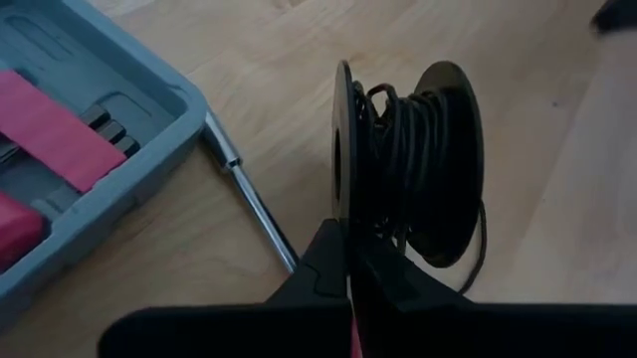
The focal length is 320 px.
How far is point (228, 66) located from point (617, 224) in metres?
0.23

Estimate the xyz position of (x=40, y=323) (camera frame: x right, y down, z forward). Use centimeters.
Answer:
(-8.7, 4.4, 9.9)

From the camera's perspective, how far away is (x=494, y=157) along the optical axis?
18.0 cm

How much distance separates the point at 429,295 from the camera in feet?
0.20

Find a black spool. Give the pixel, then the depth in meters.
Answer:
[437,149], 0.094 meters

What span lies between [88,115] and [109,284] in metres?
0.06

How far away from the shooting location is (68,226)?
0.292ft

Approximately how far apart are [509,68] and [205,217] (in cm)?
21.5

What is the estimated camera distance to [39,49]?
12.6 centimetres

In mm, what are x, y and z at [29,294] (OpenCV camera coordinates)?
(-84, 33, 92)

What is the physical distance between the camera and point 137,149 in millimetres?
114

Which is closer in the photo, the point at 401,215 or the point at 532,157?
the point at 401,215

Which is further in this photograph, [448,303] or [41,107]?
[41,107]

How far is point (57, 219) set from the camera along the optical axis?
0.301 ft

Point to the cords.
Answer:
(413,163)

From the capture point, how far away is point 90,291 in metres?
0.10

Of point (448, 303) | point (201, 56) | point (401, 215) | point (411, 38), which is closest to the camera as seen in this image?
point (448, 303)

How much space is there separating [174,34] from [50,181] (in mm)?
88

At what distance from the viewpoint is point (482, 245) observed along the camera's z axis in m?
0.15
